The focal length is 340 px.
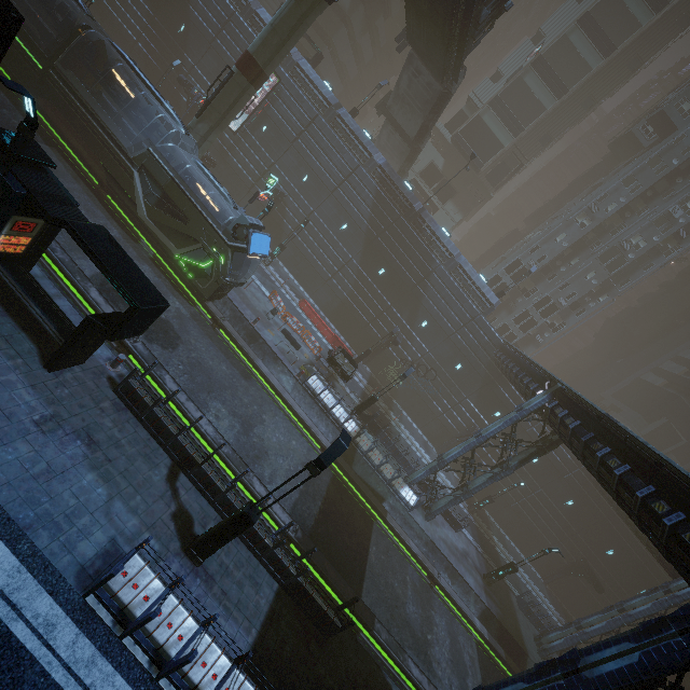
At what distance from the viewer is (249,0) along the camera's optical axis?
31.8 m

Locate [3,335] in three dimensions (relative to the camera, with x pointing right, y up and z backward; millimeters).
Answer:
(-9504, 255, -9609)

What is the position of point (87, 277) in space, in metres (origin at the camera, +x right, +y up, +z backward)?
(-10.39, 2.72, -13.94)

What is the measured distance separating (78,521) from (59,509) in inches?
19.5

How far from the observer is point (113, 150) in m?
18.1

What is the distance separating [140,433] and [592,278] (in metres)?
50.1

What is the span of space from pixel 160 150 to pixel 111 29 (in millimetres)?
28702

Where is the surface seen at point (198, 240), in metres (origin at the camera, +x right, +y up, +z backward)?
(-7.68, 5.47, -18.14)

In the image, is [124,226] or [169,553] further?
[124,226]

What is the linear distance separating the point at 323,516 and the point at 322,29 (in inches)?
2169

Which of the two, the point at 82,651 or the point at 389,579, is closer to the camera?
the point at 82,651

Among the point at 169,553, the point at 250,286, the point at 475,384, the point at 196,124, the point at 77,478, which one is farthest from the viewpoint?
the point at 475,384

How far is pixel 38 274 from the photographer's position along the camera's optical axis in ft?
38.6

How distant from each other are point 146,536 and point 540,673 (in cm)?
1134

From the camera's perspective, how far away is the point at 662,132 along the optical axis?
41.4 metres

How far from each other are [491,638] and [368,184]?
35.4 m

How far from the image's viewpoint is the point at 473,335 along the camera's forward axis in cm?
3328

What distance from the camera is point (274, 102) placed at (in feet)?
107

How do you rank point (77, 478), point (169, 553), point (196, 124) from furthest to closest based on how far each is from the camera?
point (196, 124), point (169, 553), point (77, 478)

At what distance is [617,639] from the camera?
8.91 metres

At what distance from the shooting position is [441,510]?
75.2 feet

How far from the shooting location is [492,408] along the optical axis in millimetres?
34500
